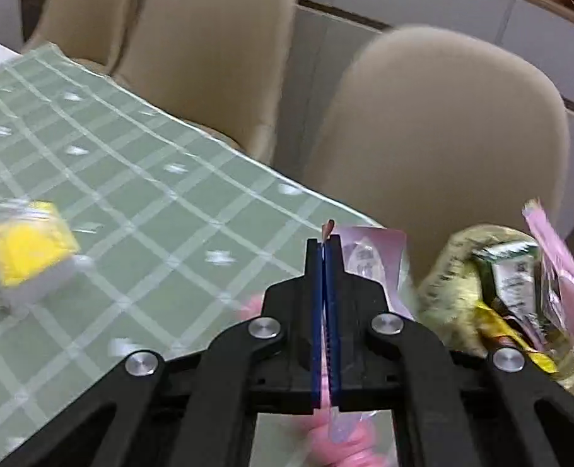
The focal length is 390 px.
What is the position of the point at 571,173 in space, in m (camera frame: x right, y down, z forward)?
(0.731, -0.121, 0.795)

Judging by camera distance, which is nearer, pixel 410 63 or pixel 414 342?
pixel 414 342

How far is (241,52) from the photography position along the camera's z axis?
78.8 centimetres

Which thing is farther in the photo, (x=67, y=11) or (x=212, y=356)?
(x=67, y=11)

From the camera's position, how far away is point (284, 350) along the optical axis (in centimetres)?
8.1

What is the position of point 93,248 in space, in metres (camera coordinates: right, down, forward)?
(-0.146, 0.016, 0.267)

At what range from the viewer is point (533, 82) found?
443 mm

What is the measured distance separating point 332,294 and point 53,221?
225 mm

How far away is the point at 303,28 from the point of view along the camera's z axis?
89.0 centimetres

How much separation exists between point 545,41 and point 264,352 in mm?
915

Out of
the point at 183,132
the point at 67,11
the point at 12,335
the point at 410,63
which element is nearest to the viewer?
the point at 12,335

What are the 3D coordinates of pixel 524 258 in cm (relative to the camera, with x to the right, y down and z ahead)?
(28.7, 4.3, 41.2)

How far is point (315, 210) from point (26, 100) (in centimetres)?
36.5

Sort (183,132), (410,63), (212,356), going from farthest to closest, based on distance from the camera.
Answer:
(410,63) > (183,132) > (212,356)

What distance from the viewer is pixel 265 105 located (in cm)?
81.1

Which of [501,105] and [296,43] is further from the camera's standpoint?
[296,43]

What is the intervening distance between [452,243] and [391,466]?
27.2 cm

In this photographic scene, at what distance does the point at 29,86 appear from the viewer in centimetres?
39.3

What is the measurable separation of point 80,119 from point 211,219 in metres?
0.20

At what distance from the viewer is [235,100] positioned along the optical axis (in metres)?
0.85

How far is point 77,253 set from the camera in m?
0.26

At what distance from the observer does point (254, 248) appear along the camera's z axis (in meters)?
0.30

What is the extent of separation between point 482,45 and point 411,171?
213 mm
